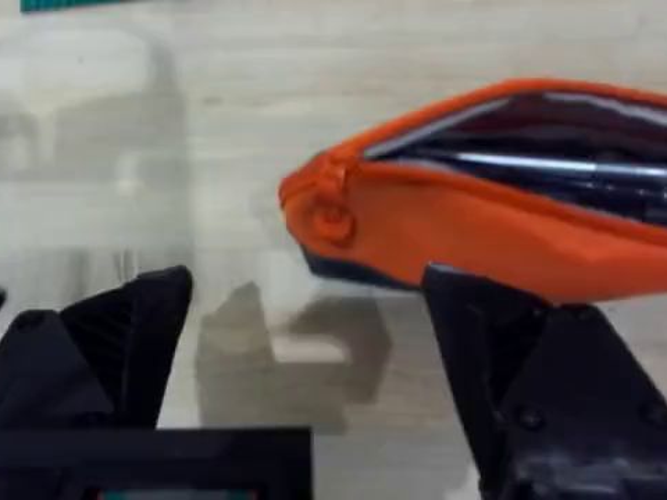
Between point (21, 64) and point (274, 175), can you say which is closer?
point (274, 175)

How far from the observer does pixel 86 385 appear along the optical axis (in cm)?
12.0

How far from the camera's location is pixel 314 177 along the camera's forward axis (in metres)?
0.226

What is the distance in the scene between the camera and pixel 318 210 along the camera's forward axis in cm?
23.4

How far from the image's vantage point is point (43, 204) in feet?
1.061

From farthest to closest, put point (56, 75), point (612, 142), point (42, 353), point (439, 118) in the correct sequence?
point (56, 75) → point (612, 142) → point (439, 118) → point (42, 353)

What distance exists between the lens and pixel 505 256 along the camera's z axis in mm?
228

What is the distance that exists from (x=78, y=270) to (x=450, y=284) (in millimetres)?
245

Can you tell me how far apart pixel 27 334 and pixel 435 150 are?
207 mm

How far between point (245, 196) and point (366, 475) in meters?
0.177

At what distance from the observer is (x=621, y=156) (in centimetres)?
27.0

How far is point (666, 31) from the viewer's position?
324 mm

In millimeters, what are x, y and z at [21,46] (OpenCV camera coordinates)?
(-223, -146, 348)

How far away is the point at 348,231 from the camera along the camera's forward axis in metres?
0.240

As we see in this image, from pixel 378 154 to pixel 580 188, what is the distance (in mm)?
118

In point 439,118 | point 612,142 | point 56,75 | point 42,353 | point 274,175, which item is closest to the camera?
point 42,353

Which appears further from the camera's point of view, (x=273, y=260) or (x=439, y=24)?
(x=439, y=24)

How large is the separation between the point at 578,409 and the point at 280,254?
0.704 ft

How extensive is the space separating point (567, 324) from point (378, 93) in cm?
22.4

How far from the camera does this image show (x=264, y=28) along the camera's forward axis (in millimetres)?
340

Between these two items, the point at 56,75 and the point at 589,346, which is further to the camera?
the point at 56,75

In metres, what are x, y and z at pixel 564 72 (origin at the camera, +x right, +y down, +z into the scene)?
(0.143, -0.110, 0.322)

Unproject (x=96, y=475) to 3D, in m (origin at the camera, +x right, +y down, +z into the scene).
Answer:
(-0.045, 0.043, 0.095)
